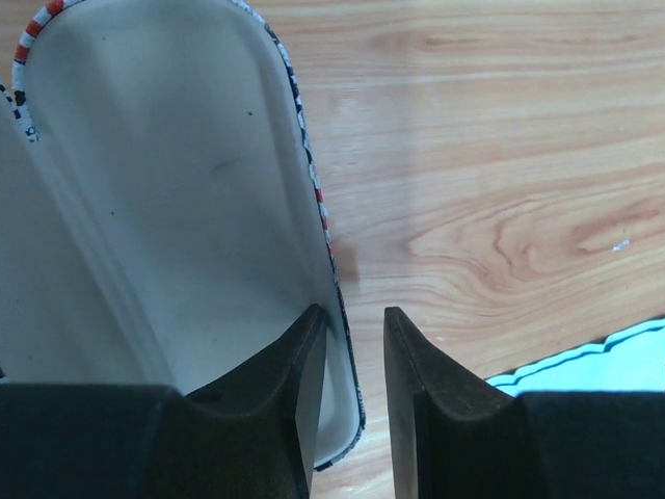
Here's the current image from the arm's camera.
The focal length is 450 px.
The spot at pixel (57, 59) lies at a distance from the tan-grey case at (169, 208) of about 4.4 cm.
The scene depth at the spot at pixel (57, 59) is 11.2 cm.
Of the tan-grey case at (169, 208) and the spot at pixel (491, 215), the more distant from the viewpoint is the spot at pixel (491, 215).
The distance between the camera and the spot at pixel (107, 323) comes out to 14.1 cm.
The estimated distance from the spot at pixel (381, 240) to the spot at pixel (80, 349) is 10.2 cm.
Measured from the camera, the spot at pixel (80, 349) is 14.1 cm away.
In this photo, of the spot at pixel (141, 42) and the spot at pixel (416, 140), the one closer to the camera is the spot at pixel (141, 42).
